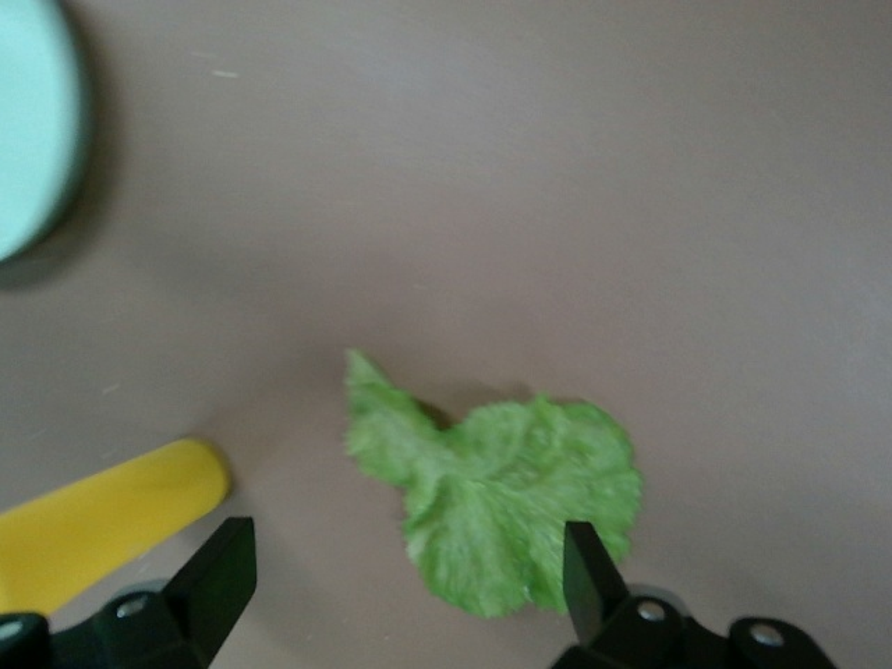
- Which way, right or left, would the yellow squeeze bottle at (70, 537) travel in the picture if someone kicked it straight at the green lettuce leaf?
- Right
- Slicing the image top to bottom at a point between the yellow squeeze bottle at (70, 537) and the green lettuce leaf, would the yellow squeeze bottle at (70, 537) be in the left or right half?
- Left
